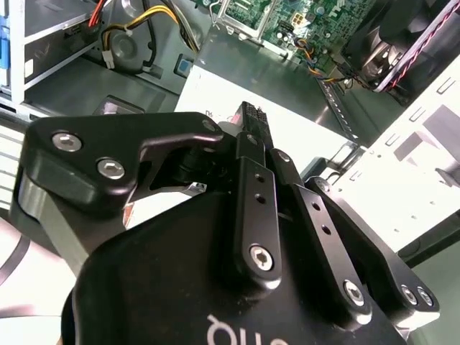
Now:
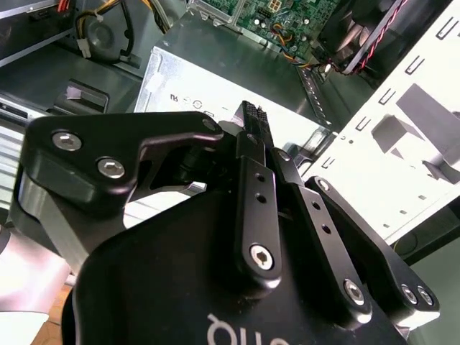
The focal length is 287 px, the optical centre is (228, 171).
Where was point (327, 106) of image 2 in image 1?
[351, 119]
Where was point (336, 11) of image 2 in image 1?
[360, 27]
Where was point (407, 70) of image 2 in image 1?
[438, 90]
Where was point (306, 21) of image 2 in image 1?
[328, 34]
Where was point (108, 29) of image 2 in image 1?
[132, 40]
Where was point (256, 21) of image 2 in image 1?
[279, 35]
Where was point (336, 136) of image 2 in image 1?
[364, 150]
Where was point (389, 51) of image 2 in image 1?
[419, 71]
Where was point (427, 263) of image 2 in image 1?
[430, 265]
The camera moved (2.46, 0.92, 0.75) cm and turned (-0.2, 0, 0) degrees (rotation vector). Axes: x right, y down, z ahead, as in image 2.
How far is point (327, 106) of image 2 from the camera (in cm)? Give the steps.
Same point in image 1: (351, 119)
Lens distortion: small
Corrected for the turn = (351, 119) rotated by (0.2, 0, 0) degrees = (351, 118)
Disparity in x = 351 - 327 = 24 px
Pixels from centre = 351 - 228 = 123 px
Depth = (focal length * move right - pixels from centre * move ahead) / disparity = (287 * 2.46 - 123 * 0.75) / 24 = (706.02 - 92.25) / 24 = 613.77 / 24 = 25.6 cm
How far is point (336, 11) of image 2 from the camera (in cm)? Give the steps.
Same point in image 1: (360, 27)
Lens distortion: small
Corrected for the turn = (360, 27) rotated by (0.2, 0, 0) degrees = (360, 26)
Disparity in x = 360 - 336 = 24 px
Pixels from centre = 360 - 228 = 132 px
Depth = (focal length * move right - pixels from centre * move ahead) / disparity = (287 * 2.46 - 132 * 0.75) / 24 = (706.02 - 99) / 24 = 607.02 / 24 = 25.3 cm
